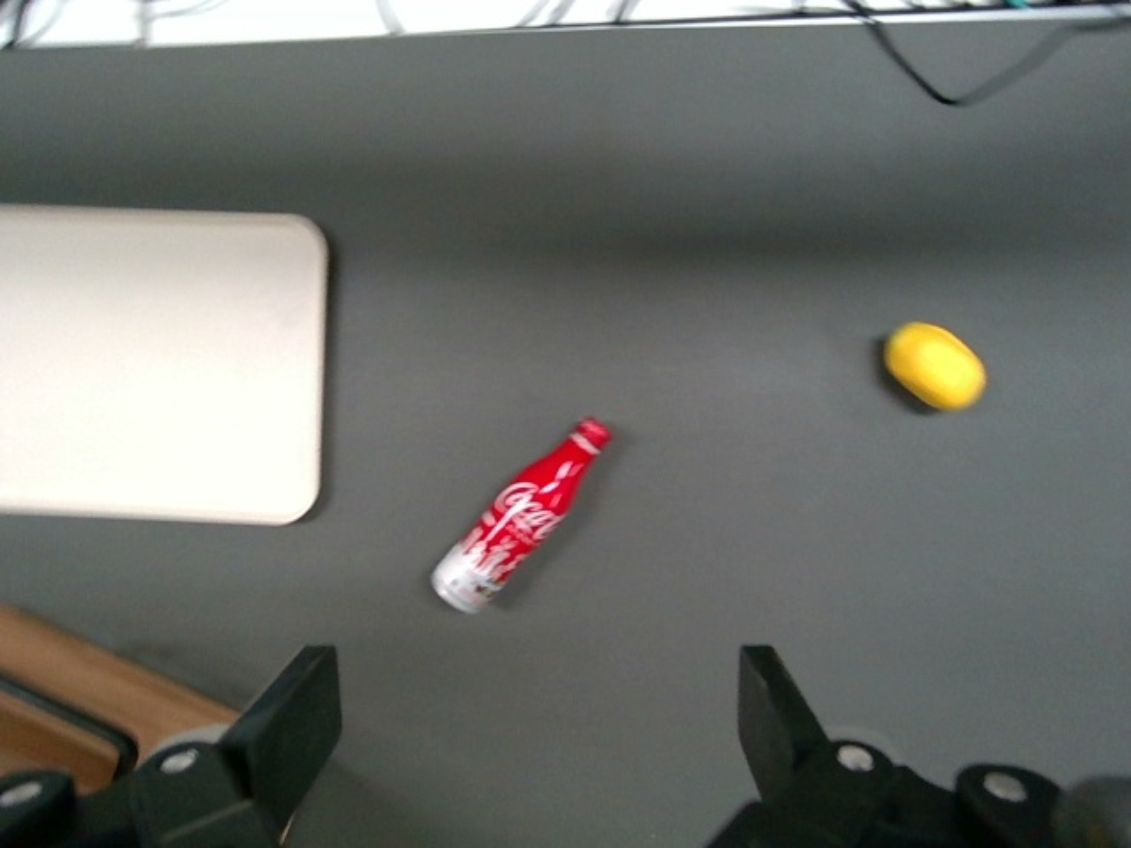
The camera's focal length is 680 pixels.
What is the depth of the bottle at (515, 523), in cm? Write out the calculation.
Physical size ≈ 19.1 cm
Endpoints: (445, 601), (603, 426)
Size in pixels = sqrt((603 - 445)^2 + (601 - 426)^2) = 236 px
Distance = focal length * physical size / size in pixels = 680 * 19.1 / 236 = 55.0 cm
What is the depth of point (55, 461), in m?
0.611
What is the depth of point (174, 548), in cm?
61.1
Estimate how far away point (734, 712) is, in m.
0.592
